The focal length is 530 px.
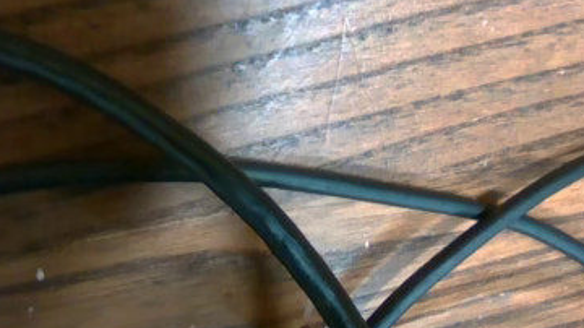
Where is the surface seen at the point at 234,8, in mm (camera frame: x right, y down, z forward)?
(-8, -23, 80)

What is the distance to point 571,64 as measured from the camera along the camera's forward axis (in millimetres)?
100

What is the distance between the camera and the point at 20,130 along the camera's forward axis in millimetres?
77

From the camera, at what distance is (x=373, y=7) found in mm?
86

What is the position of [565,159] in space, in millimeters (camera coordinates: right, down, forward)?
(57, -1, 107)

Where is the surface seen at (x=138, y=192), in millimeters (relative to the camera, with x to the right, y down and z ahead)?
(-24, 5, 84)

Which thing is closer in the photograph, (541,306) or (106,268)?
(106,268)

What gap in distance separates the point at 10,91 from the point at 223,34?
0.100ft

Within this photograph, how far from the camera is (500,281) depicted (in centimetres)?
11.2

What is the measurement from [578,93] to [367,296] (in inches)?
2.29

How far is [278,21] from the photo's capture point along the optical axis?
82 mm

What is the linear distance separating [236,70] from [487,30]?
45 mm

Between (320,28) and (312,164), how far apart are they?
22 mm

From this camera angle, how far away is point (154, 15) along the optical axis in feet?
0.254

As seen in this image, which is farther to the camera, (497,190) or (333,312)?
(497,190)

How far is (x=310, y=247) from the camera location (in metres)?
0.084

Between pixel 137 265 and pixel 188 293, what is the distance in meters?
0.010

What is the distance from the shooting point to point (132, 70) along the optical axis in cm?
7.9

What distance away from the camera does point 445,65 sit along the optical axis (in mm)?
92

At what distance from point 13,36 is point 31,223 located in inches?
1.07
